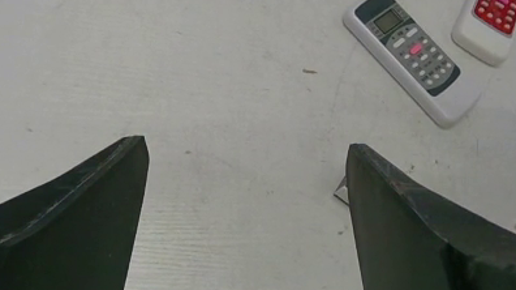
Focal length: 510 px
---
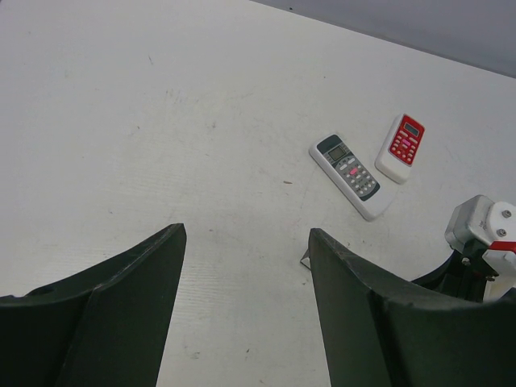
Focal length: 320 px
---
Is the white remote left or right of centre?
right
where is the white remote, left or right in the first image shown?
right
